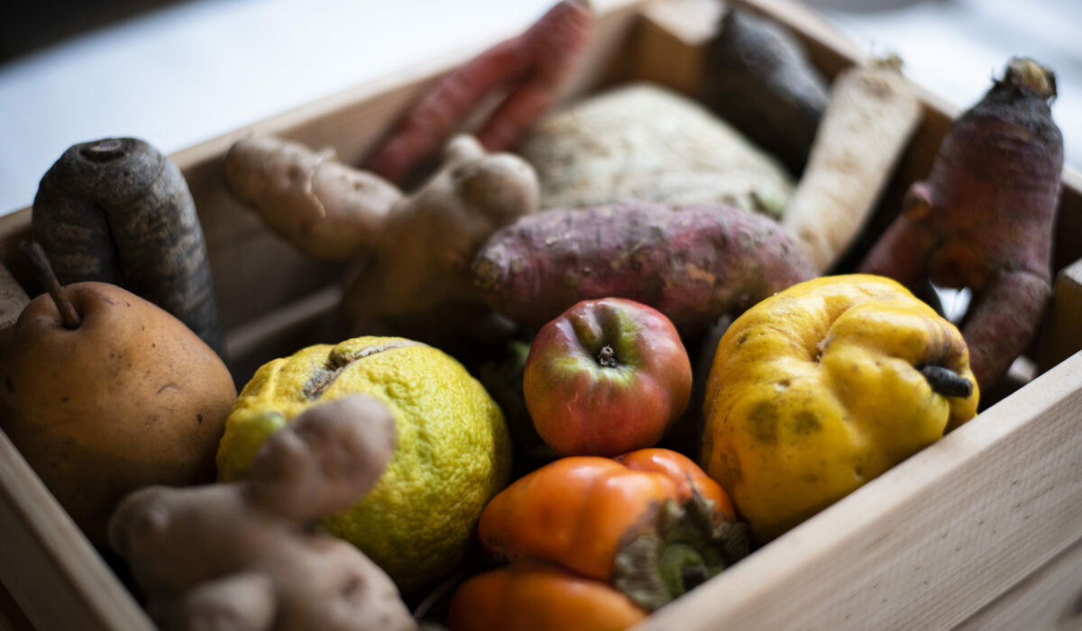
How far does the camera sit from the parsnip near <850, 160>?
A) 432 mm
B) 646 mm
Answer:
B
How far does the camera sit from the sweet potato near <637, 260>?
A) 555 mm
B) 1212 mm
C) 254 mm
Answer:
A
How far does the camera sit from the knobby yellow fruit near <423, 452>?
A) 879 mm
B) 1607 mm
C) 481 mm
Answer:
C
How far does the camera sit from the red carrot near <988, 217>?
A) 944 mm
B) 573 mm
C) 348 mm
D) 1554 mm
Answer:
B
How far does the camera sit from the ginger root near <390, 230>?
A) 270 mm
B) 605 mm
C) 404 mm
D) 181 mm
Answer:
B
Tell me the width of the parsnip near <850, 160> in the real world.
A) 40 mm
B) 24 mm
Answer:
A
